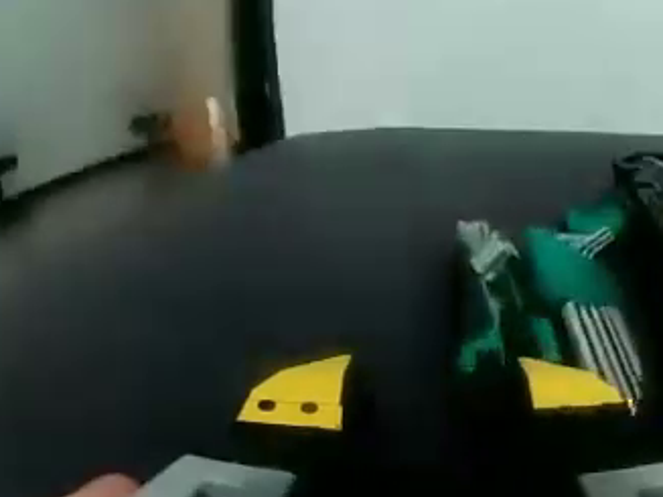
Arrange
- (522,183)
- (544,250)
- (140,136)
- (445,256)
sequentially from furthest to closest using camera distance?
1. (140,136)
2. (522,183)
3. (445,256)
4. (544,250)

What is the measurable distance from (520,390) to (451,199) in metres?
0.22

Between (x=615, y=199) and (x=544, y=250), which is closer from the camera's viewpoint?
(x=544, y=250)

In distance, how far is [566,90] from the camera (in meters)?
0.48

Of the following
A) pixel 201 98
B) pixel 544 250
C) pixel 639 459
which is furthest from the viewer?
pixel 201 98

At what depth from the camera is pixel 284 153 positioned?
524mm

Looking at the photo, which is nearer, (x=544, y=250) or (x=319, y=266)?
(x=544, y=250)

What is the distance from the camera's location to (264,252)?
259 mm

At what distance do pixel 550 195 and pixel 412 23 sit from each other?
385mm

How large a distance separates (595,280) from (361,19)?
55.1 cm

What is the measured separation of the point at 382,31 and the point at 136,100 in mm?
364

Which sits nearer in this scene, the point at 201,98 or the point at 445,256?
the point at 445,256

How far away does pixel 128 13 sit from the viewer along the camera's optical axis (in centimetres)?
44.9

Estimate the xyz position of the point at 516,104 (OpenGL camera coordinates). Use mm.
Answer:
(250, 196, -526)

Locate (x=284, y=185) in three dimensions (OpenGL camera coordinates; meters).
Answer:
(-0.043, 0.056, -0.391)

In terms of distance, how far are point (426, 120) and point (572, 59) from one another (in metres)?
0.23

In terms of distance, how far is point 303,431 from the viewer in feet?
0.28

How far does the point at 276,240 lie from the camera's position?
274mm

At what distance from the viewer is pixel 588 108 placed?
1.570 feet

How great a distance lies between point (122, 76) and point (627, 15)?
663 millimetres

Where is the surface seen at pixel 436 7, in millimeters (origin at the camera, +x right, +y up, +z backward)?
(134, 334, -517)

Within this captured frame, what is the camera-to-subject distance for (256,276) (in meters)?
0.23

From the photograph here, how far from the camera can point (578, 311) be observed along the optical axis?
14.9cm
